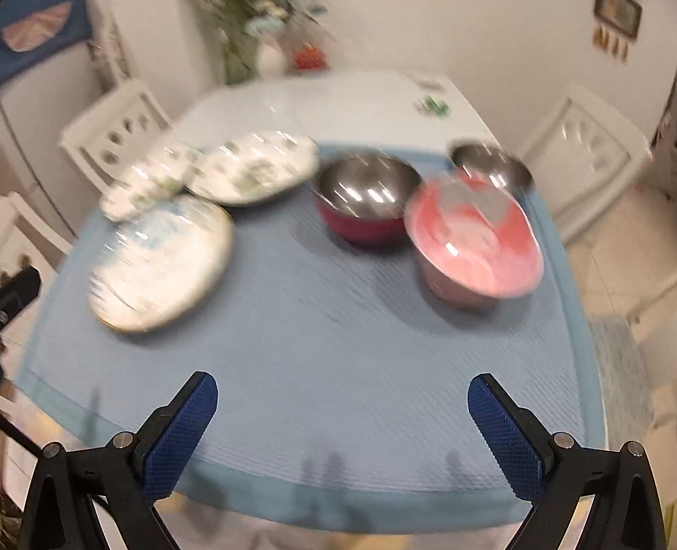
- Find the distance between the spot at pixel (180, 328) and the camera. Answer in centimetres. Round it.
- 27 cm.
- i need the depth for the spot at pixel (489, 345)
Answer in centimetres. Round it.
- 25 cm.
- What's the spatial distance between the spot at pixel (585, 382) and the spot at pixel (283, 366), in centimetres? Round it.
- 30 cm.
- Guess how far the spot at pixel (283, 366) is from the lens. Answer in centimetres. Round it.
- 25 cm.
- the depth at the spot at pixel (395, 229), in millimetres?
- 291 mm.
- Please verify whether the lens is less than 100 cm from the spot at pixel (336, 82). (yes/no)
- Yes.
